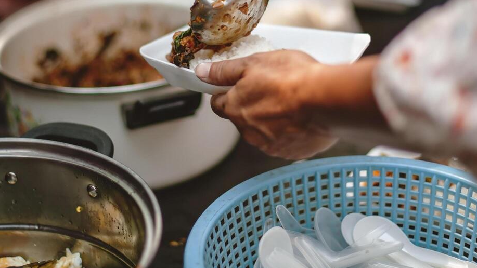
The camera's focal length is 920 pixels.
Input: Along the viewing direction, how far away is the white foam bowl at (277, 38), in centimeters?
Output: About 86.0 cm.
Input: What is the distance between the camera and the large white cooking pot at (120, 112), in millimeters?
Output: About 872 mm.
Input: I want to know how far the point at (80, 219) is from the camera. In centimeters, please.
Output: About 75.1 cm.
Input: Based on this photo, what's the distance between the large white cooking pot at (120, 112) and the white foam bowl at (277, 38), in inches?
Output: About 6.4 in.
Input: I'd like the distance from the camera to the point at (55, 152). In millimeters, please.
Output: About 731 mm.
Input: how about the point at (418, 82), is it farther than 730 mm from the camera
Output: No.
